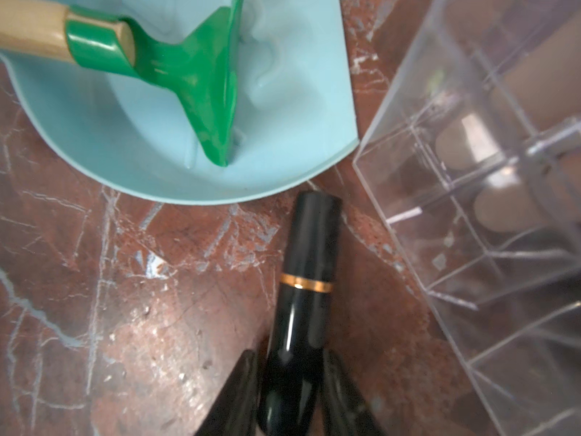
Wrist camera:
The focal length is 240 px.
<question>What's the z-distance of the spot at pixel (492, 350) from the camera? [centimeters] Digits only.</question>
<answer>9.4</answer>
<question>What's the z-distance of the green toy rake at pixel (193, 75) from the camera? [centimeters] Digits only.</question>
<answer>10.2</answer>
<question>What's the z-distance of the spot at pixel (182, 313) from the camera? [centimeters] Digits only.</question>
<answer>10.4</answer>
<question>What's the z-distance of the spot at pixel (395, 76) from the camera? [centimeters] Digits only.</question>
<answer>11.1</answer>
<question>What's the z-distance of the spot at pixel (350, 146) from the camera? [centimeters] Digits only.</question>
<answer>10.2</answer>
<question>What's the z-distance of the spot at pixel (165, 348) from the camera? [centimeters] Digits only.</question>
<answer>10.2</answer>
